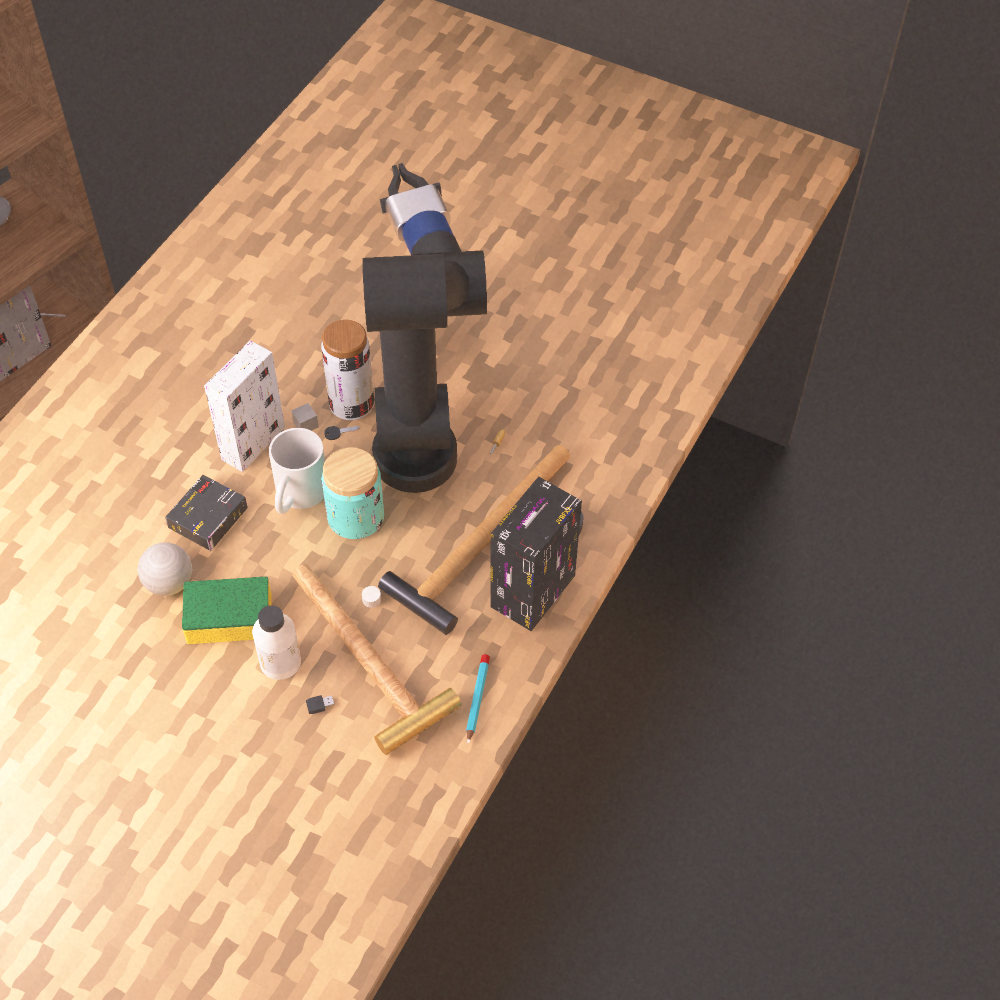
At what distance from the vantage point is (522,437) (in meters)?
2.138

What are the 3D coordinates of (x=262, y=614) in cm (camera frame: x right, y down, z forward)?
(-28.2, 13.6, 184.4)

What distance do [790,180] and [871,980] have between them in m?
1.286

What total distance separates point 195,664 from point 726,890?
3.595ft

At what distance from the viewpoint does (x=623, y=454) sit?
2122mm

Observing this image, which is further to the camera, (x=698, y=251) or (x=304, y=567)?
(x=698, y=251)

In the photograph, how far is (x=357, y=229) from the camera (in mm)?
2363

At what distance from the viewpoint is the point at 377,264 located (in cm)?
178.8

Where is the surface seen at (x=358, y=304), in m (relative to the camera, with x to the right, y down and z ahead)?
(-0.208, -0.287, 2.276)

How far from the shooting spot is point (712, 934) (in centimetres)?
254.2

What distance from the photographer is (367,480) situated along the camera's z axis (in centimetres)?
195.6

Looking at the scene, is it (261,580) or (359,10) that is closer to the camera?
(261,580)

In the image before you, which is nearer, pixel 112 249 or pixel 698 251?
pixel 698 251

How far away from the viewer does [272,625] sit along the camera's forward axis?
183.5 cm

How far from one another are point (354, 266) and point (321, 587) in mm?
579

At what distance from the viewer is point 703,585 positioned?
115.23 inches

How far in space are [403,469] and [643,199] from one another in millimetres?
650
